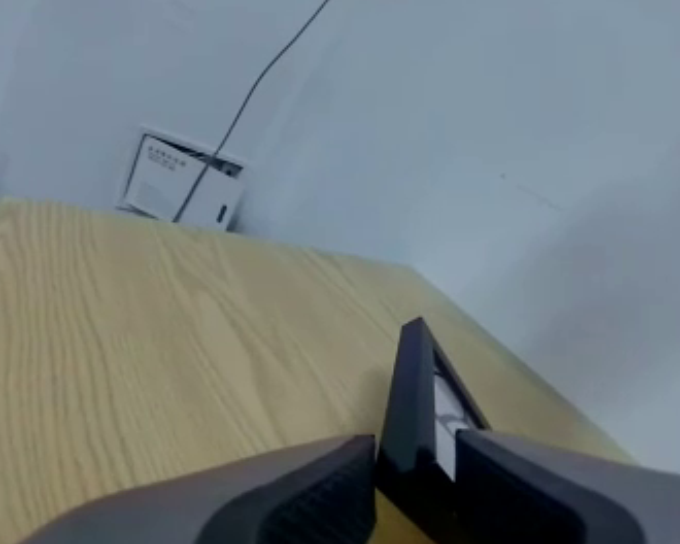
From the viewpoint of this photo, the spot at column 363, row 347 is 28 centimetres away.
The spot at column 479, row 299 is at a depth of 51 centimetres.
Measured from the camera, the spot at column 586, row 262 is 39 centimetres away.
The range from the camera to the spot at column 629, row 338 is 34 centimetres.
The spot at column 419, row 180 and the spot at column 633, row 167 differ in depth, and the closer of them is the spot at column 633, row 167.
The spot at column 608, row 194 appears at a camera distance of 37 centimetres.
